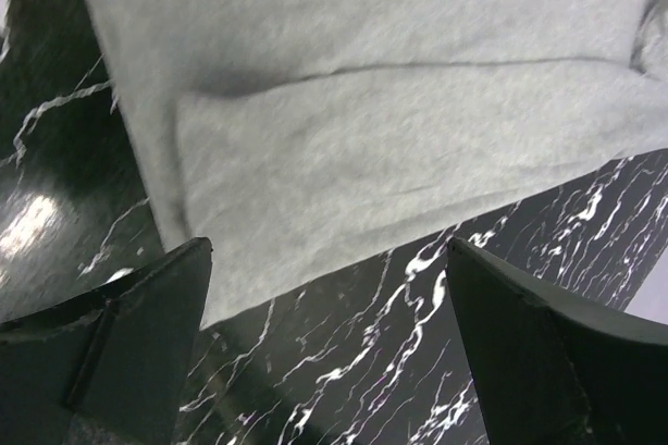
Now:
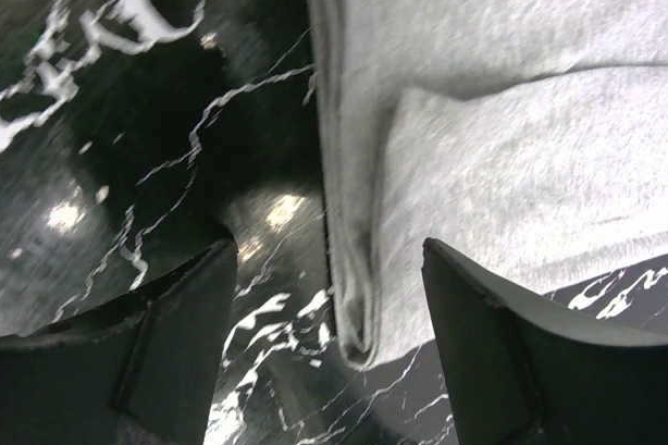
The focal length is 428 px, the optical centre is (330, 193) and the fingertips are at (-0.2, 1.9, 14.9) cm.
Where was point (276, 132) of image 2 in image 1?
[92, 134]
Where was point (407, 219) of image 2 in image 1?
[214, 195]
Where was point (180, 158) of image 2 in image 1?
[8, 158]
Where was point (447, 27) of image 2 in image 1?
[217, 47]
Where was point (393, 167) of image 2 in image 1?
[185, 153]
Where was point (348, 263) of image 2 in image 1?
[174, 237]
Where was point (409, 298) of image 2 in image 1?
[226, 260]
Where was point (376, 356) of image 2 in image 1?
[208, 312]
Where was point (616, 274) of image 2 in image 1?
[442, 238]
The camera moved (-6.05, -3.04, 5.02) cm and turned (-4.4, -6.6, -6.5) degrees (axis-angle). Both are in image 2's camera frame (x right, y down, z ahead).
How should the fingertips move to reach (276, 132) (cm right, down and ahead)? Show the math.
Same point in image 1: (92, 134)
Lens distortion: small
Corrected for the turn = (92, 134) rotated by (4.4, 6.6, 6.5) degrees = (159, 81)
Parallax in x = 159 − 276 = -117 px
Pixels from centre = 159 − 330 = -171 px
Depth = (focal length × move right − pixels from centre × move ahead) ÷ parallax = (428 × (-6.05) − (-171) × 5.02) ÷ (-117) = (-2589.4 − (-858.42)) ÷ (-117) = -1730.98 ÷ (-117) = 14.8 cm
Right of the camera = (x − centre x) × depth ÷ focal length = (276 − 330) × 14.8 ÷ 428 = -1.9 cm
Down from the camera = (y − centre y) × depth ÷ focal length = (132 − 193) × 14.8 ÷ 428 = -2.1 cm
From the fingertips = (right, down, depth) − fingertips = (-1.9, -2.1, 14.8) − (-0.2, 1.9, 14.9) = (-1.7, -4.0, -0.1) cm
Would the fingertips close on that exact spot? no
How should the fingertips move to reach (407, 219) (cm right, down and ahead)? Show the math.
Same point in image 1: (214, 195)
Lens distortion: small
Corrected for the turn = (214, 195) rotated by (4.4, 6.6, 6.5) degrees = (267, 152)
Parallax in x = 267 − 407 = -140 px
Pixels from centre = 267 − 330 = -63 px
Depth = (focal length × move right − pixels from centre × move ahead) ÷ parallax = (428 × (-6.05) − (-63) × 5.02) ÷ (-140) = (-2589.4 − (-316.26)) ÷ (-140) = -2273.14 ÷ (-140) = 16.2 cm
Right of the camera = (x − centre x) × depth ÷ focal length = (407 − 330) × 16.2 ÷ 428 = 2.9 cm
Down from the camera = (y − centre y) × depth ÷ focal length = (219 − 193) × 16.2 ÷ 428 = 1.0 cm
From the fingertips = (right, down, depth) − fingertips = (2.9, 1.0, 16.2) − (-0.2, 1.9, 14.9) = (3.1, -0.9, 1.3) cm
Would the fingertips close on that exact spot? no
